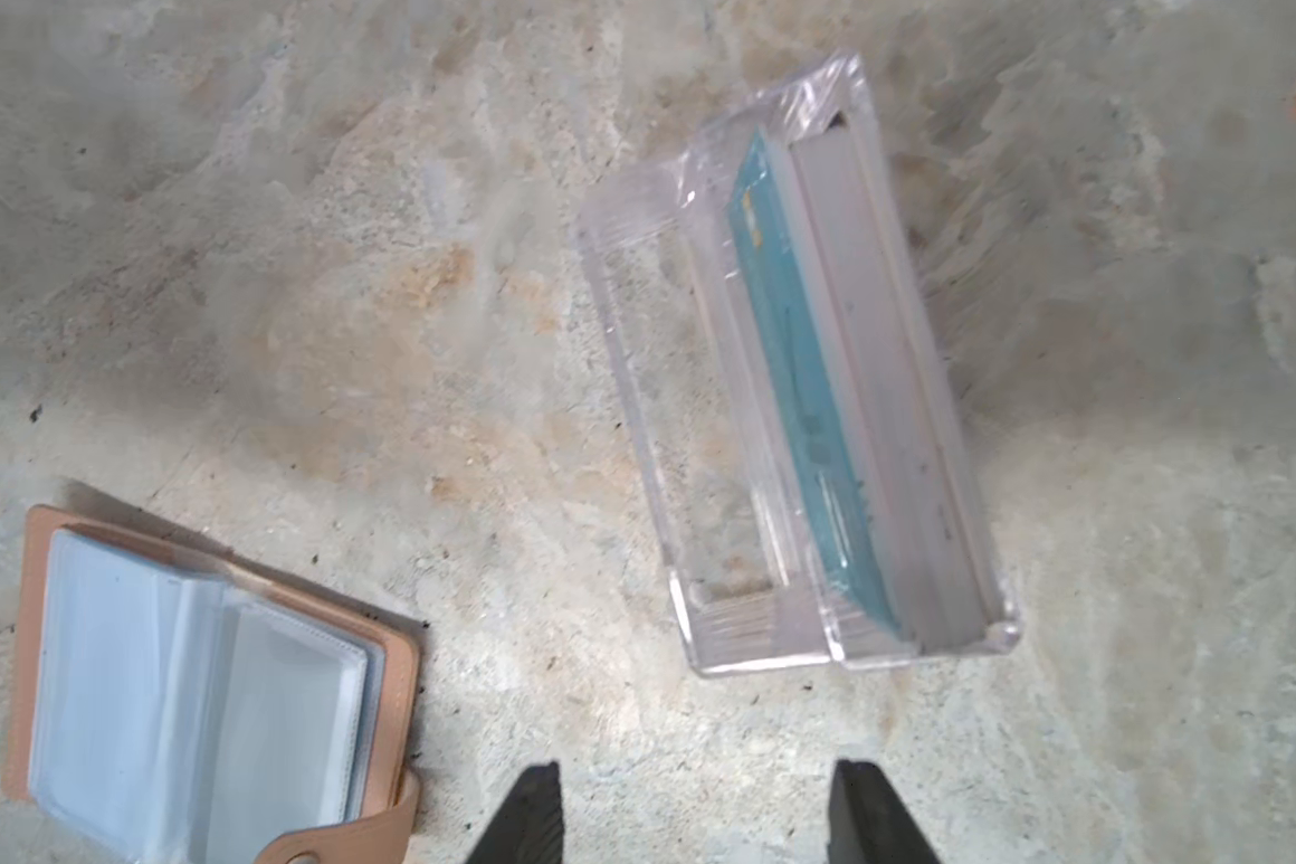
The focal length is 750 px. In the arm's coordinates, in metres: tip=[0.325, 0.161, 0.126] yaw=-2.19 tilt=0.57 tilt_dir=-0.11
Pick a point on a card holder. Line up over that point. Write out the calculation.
Card holder: pixel (206, 698)
Going straight down, the gripper lands at: (778, 648)
Error right in the image ≈ -0.198 m
Error up in the image ≈ -0.042 m
Image right, in the arm's axes = (cos(yaw), sin(yaw)) = (cos(-2.19), sin(-2.19)) = (-0.580, -0.814)
Image up, in the arm's axes = (-sin(yaw), cos(yaw)) = (0.814, -0.580)
Move = error right · image right + error up · image up = -0.198 · (-0.580, -0.814) + (-0.042) · (0.814, -0.580) = (0.081, 0.186) m
Target = tip + move = (0.325, 0.161) + (0.081, 0.186) = (0.406, 0.347) m
Distance to move = √(0.081² + 0.186²) = 0.203 m
Lined up already (within 0.02 m)? 0.203 ≥ 0.02, so no
